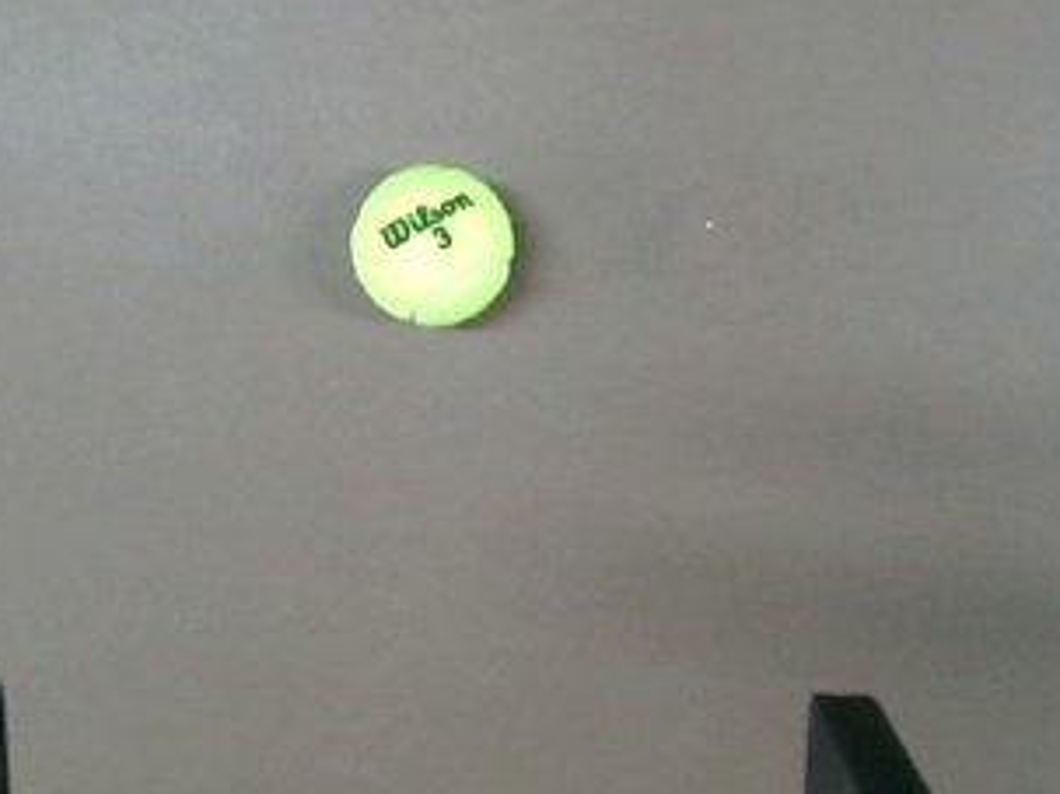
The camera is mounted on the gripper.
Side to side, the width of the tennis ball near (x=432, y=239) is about 2.6 inches.
